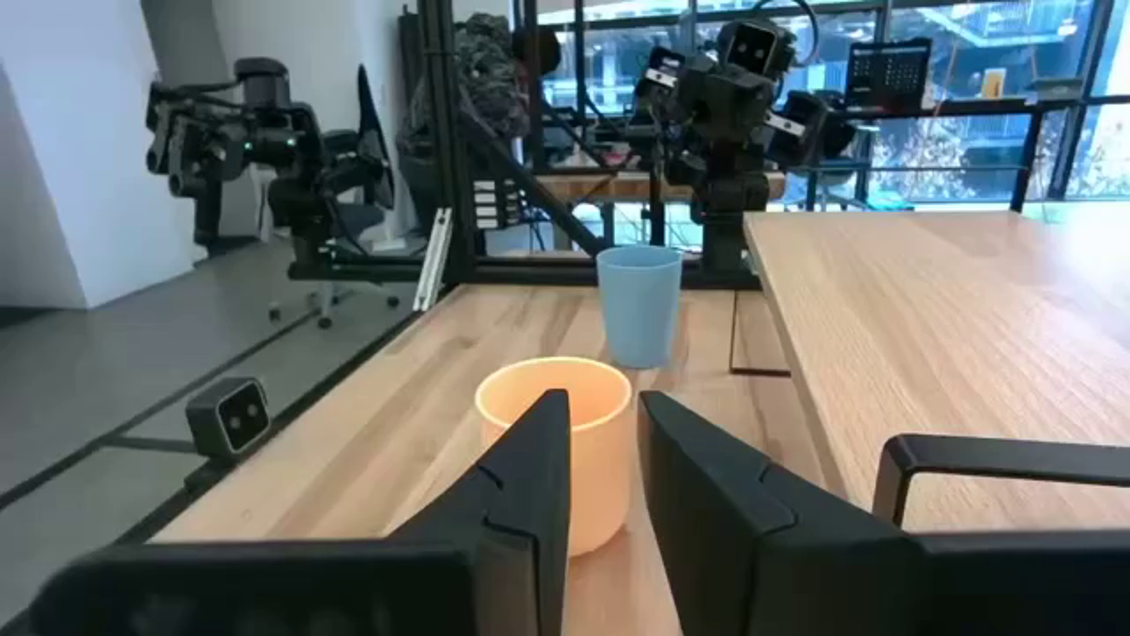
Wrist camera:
I'm trying to tell which is farther from the camera, the blue cup or the orange mug. Reply in plain English.
Answer: The farther one is the blue cup.
Okay, and how long is the blue cup? Reply in plain English.
Answer: I make the blue cup about 11.4 cm.
Test: the blue cup width greater than 4 cm?
Answer: Yes.
